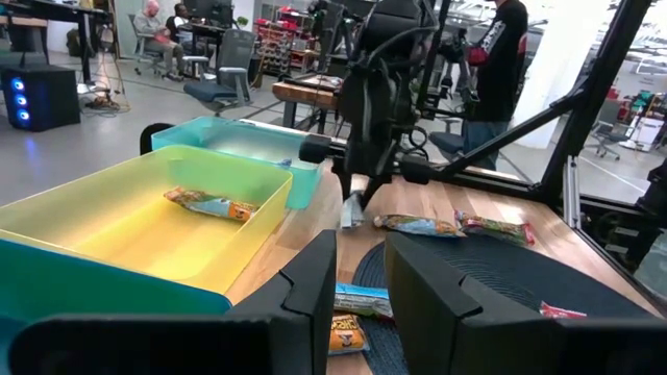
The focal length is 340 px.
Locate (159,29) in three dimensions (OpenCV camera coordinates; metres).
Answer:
(-2.351, -2.157, 4.472)

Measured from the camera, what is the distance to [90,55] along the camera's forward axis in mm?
3667

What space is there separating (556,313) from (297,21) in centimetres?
439.6

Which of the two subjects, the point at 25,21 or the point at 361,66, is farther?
the point at 25,21

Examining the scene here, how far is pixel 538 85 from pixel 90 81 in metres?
5.07

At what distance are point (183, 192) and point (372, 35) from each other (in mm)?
316

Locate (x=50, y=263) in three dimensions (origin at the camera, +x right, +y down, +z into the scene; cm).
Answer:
(-20.1, 5.1, 23.5)

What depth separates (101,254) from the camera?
1.125 ft

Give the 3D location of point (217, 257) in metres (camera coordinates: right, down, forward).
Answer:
(-0.100, 0.057, 0.285)

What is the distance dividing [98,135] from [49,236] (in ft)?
10.67

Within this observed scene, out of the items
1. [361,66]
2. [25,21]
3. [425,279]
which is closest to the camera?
[425,279]

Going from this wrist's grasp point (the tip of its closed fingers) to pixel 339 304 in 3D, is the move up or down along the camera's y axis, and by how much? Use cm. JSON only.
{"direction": "down", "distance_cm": 9.0}

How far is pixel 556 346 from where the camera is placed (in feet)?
0.12

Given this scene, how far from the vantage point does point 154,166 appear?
17.66 inches

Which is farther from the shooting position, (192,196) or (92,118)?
(92,118)

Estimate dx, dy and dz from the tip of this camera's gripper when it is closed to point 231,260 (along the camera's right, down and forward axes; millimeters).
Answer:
(-110, 48, 214)

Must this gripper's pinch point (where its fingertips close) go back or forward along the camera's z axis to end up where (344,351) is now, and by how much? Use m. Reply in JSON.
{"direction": "forward", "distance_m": 0.170}

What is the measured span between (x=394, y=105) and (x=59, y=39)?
5302mm

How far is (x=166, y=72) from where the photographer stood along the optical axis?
4697 millimetres

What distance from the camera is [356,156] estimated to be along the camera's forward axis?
16.44 inches

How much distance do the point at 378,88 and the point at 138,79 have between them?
598.4 cm

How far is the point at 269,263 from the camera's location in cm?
38.3

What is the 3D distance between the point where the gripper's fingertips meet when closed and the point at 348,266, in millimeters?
301

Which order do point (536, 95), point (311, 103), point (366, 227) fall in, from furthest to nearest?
point (536, 95)
point (311, 103)
point (366, 227)

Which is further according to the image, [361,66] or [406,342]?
[361,66]

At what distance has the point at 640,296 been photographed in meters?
0.45

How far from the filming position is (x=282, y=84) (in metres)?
1.83
